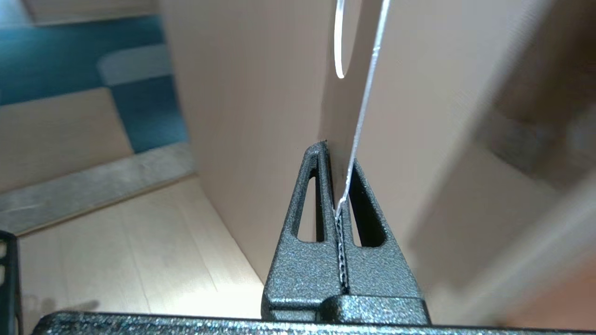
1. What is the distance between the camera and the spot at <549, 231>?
Approximately 22.0 cm.
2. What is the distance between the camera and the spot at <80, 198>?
Approximately 117.0 cm.
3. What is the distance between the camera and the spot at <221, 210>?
Approximately 110.0 cm.
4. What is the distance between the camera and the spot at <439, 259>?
Approximately 31.9 cm.
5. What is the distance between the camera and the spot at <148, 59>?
Approximately 206.6 cm.
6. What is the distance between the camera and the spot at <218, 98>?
Approximately 68.8 cm.
